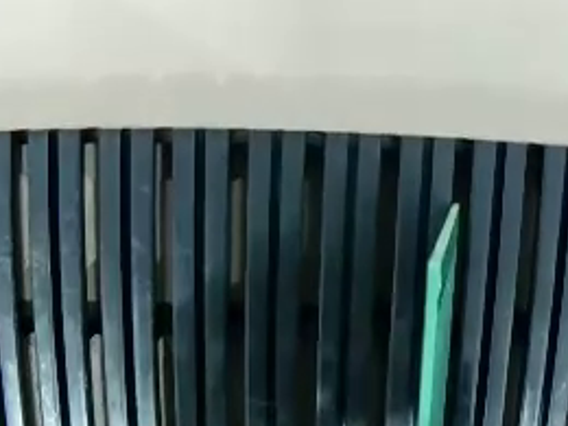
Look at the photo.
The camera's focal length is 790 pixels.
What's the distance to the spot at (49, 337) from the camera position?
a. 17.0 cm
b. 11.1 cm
a
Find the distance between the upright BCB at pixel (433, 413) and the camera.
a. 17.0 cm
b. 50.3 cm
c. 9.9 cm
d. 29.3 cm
a
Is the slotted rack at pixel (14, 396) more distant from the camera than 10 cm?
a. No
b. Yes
b
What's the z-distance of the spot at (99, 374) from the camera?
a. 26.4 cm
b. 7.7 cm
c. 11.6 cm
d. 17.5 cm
d
